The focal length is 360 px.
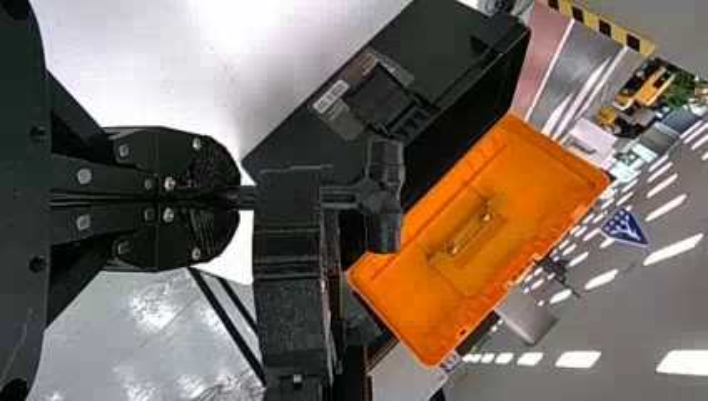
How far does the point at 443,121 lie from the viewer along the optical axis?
1.830 feet

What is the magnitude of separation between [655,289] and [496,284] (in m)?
5.703

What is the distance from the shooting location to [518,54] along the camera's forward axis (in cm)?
44.0

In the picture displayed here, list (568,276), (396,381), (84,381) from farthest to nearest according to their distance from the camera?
1. (568,276)
2. (84,381)
3. (396,381)

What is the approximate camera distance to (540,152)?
0.555 metres

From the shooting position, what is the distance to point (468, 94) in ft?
1.800

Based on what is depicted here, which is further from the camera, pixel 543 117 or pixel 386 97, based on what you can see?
pixel 543 117

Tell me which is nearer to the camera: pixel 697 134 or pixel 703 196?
pixel 703 196

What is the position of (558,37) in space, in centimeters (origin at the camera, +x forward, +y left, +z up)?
(331.5, -188.6, 149.3)

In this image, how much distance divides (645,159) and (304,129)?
11.323m

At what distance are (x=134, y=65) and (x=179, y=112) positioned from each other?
61mm

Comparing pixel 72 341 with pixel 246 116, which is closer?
pixel 246 116

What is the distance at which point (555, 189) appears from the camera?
0.536 m

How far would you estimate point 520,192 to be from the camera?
1.805 ft

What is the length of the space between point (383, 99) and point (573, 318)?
7.287m

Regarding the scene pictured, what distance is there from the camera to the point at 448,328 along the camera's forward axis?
0.502 meters

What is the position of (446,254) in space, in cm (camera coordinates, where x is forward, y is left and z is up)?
(54.3, -13.8, -8.4)

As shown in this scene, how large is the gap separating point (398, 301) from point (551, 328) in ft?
24.837

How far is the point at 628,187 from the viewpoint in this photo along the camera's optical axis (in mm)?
9126

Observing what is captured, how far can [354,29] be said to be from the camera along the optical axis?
16.83 inches

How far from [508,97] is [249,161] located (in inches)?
14.63

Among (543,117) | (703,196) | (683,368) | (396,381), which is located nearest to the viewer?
(396,381)

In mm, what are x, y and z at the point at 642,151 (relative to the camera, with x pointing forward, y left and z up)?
(9059, -7271, 1209)
